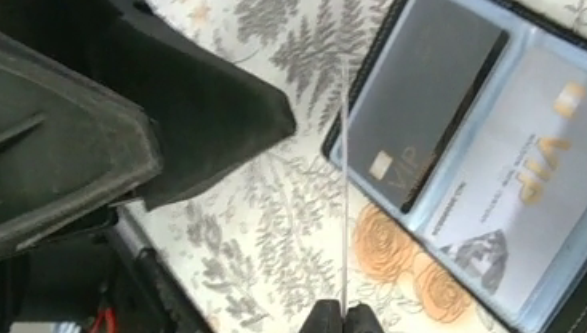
- What is the distance between the camera and the spot at pixel (403, 234) (mm)? No need to be exact. Answer in JSON.
- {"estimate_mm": 302}
- What is the distance between the camera and the spot at pixel (579, 192) (mm)? No need to be exact. Answer in JSON.
- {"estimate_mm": 232}
- What is the depth value of the spot at pixel (415, 117) (mm)? No need to be exact. Answer in JSON.
- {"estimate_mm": 295}
- Figure out the depth difference between the spot at pixel (90, 237) and the closer spot at pixel (543, 276)
[mm] No need to be exact. Answer in JSON.
- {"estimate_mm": 249}
- Figure out whether the spot at pixel (263, 208) or the spot at pixel (207, 124) is nearer the camera. Answer in JSON.
- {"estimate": "spot at pixel (207, 124)"}
- Between the spot at pixel (207, 124) and the spot at pixel (90, 237), what's the distance (mm)? No need to be exact. Answer in JSON.
- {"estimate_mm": 304}
- What's the spatial distance between the spot at pixel (543, 276) and the spot at pixel (403, 234) (mm)? No need to be exact. Answer in JSON.
- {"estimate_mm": 77}
